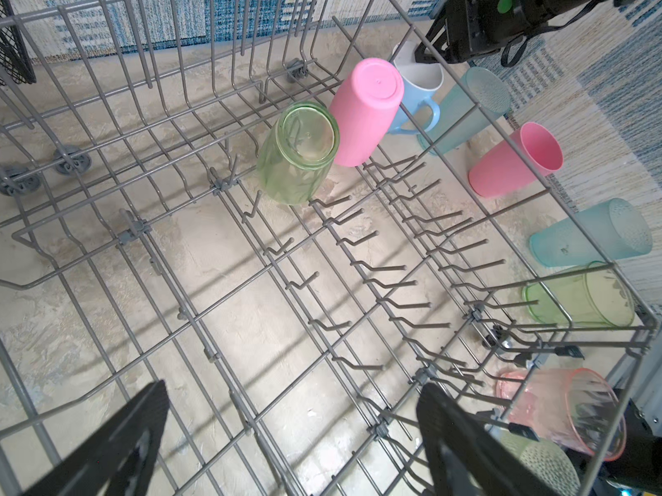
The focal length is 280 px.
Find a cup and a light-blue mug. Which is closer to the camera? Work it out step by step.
Cup: pixel (363, 107), depth ≈ 28.4 cm
Light-blue mug: pixel (421, 76), depth ≈ 42.2 cm
Depths: 28.4 < 42.2
Answer: cup
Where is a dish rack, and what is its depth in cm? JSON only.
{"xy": [267, 71], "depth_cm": 44.3}
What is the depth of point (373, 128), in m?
0.302
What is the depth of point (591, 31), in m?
0.479
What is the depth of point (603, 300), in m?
0.358
